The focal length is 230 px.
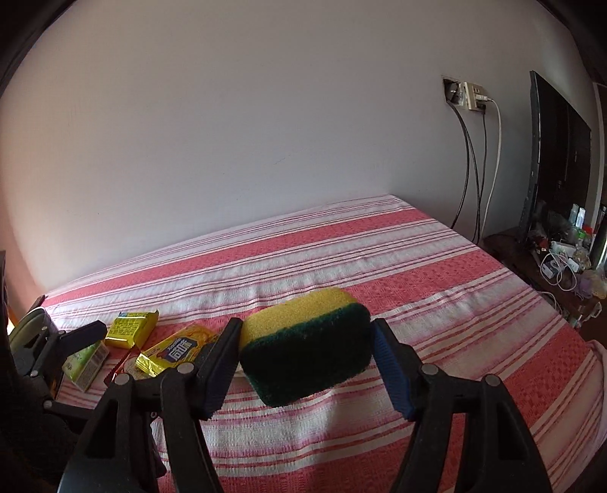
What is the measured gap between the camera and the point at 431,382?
2.50 inches

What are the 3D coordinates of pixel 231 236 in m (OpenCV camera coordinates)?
(-0.141, -0.047, 0.427)

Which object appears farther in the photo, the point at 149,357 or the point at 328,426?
the point at 149,357

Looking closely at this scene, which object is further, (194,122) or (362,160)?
(362,160)

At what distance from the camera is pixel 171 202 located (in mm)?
418

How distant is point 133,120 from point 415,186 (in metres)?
0.655

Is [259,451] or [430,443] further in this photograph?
[259,451]

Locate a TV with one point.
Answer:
(550, 159)

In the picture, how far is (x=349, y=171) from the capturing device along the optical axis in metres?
0.462

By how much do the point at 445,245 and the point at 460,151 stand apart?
0.394 m

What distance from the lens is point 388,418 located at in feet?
0.408

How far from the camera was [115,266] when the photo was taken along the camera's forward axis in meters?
0.427

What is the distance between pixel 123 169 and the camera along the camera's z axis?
35.3 cm

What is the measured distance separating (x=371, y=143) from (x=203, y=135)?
1.122 feet

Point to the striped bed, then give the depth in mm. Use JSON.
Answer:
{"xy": [379, 243], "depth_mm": 319}

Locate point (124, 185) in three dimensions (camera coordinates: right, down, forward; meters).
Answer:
(-0.391, -0.163, 0.370)

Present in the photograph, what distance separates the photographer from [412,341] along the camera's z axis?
0.175 meters

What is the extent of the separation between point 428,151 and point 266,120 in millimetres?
381

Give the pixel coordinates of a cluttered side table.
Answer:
(562,262)

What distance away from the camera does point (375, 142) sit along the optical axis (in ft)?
1.435
